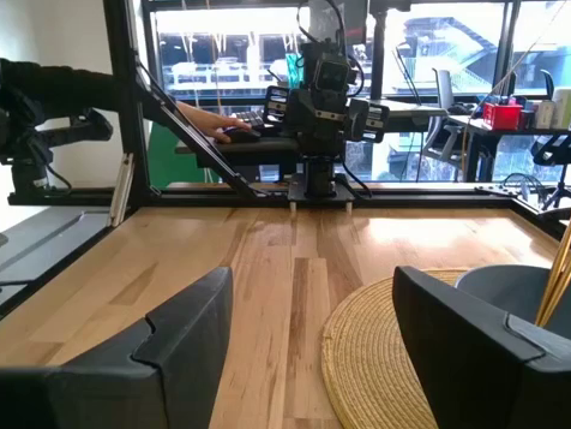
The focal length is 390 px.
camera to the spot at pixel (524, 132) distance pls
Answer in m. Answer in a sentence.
I'd estimate 2.183 meters.

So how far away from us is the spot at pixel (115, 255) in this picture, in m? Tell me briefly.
Somewhere near 0.559 meters.

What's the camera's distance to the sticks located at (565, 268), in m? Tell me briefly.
Around 0.345 meters.

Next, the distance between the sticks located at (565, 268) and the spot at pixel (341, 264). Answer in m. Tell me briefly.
Close to 0.253 meters.

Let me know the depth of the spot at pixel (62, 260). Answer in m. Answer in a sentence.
The spot at pixel (62, 260) sits about 0.537 meters away.

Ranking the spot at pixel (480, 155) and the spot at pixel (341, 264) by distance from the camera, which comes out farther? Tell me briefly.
Farther: the spot at pixel (480, 155)

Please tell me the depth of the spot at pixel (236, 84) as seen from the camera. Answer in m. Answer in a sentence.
It's about 3.238 meters away.

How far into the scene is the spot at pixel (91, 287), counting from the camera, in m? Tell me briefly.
Looks like 0.475 meters.

